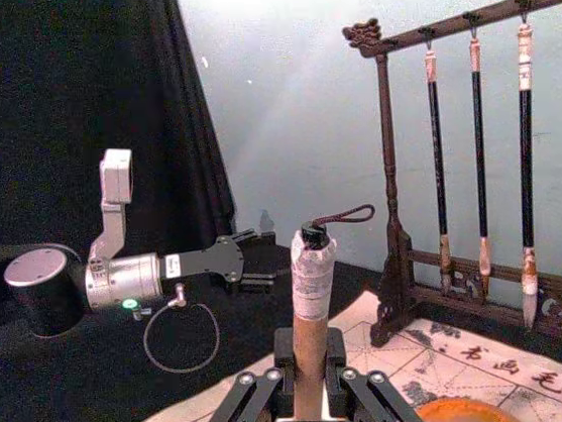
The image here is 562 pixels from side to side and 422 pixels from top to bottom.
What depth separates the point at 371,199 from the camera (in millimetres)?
667

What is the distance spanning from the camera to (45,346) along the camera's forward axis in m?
0.63

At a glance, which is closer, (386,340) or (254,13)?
(386,340)

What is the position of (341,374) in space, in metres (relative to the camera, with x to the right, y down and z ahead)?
(0.021, 0.057, 0.138)

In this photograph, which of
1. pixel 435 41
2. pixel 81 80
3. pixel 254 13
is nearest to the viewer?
pixel 435 41

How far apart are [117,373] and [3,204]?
53.9 centimetres

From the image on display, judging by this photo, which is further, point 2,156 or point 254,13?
point 2,156

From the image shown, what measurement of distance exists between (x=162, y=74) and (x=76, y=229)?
1.431 feet

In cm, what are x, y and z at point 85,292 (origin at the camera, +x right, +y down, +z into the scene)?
(-21.1, 8.8, 43.0)

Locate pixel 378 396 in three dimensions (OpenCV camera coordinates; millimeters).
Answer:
(31, 59, 125)

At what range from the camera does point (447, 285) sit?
1.383 ft

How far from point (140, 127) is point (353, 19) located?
61.1cm

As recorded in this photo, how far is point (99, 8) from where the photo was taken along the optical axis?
0.93 metres

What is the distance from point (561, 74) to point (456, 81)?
11.8 centimetres

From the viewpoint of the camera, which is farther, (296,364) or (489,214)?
(489,214)

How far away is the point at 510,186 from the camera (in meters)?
0.47

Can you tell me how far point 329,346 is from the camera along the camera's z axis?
14.6cm

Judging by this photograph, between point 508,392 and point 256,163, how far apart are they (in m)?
0.69

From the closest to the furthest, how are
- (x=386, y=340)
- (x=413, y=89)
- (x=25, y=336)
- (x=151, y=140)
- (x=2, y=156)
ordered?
(x=386, y=340) < (x=413, y=89) < (x=25, y=336) < (x=2, y=156) < (x=151, y=140)

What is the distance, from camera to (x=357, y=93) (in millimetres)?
633

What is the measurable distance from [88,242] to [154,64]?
46.9 centimetres

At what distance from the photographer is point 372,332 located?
47.3 cm

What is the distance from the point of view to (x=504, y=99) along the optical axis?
0.45 metres
